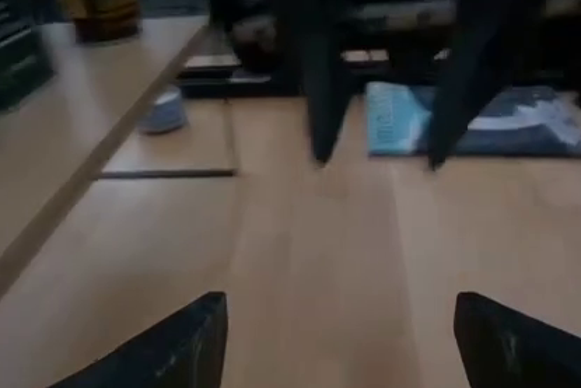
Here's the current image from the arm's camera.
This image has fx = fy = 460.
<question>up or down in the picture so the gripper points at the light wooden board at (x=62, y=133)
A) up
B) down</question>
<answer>A) up</answer>
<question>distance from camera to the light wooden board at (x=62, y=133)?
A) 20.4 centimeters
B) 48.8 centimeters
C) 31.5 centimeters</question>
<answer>A) 20.4 centimeters</answer>
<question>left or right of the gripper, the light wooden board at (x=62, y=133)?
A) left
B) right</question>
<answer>A) left</answer>
